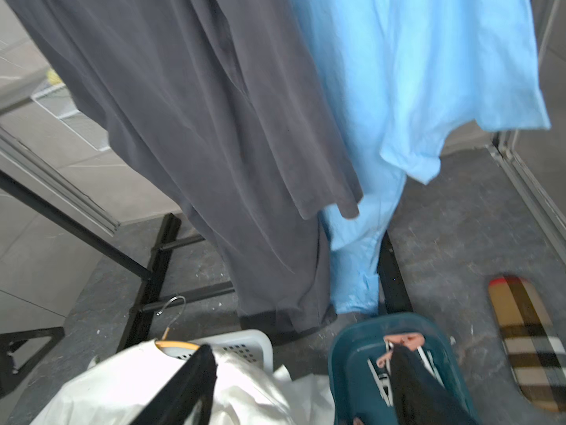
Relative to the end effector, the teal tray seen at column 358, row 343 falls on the right.
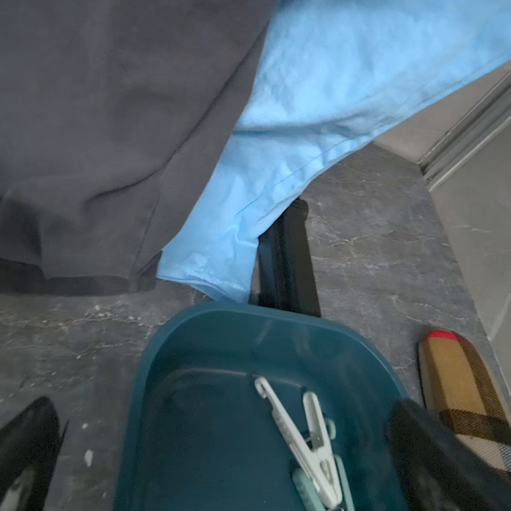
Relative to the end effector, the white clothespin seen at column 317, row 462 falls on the right.
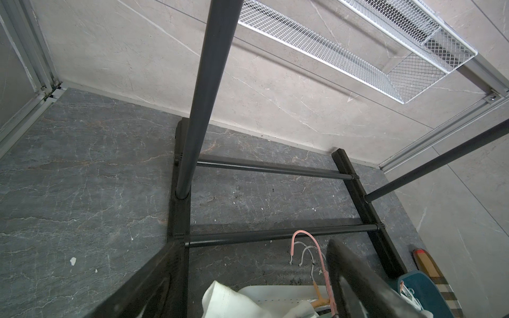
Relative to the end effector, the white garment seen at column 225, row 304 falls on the left.
